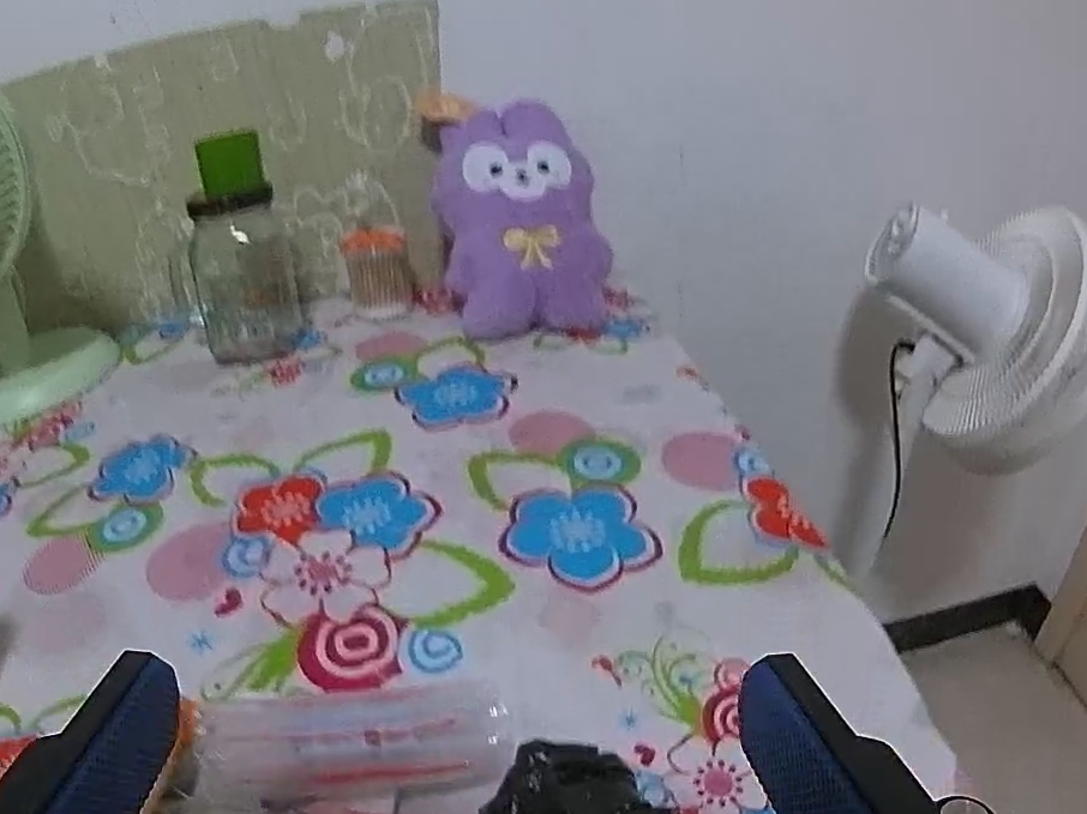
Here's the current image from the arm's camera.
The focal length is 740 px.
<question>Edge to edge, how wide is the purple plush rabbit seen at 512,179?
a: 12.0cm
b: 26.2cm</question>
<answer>a: 12.0cm</answer>
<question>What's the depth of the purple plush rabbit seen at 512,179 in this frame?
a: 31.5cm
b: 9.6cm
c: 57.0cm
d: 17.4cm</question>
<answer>c: 57.0cm</answer>
